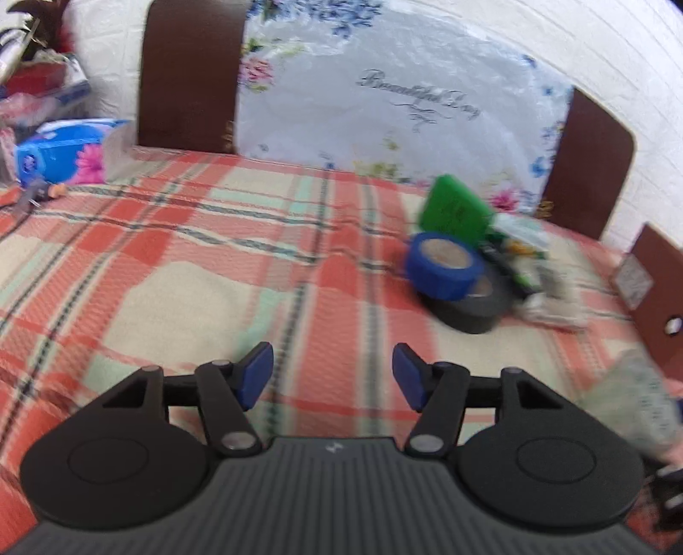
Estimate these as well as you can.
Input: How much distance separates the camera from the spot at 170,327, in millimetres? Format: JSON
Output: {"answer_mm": 160}
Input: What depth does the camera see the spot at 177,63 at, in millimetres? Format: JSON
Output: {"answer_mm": 331}
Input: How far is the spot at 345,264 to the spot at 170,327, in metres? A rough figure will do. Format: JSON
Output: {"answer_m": 0.13}
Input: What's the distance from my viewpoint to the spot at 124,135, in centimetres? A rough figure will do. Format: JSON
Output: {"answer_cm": 29}
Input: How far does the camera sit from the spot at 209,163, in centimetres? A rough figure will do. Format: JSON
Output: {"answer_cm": 36}
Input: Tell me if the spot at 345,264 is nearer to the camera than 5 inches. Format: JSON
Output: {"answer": false}
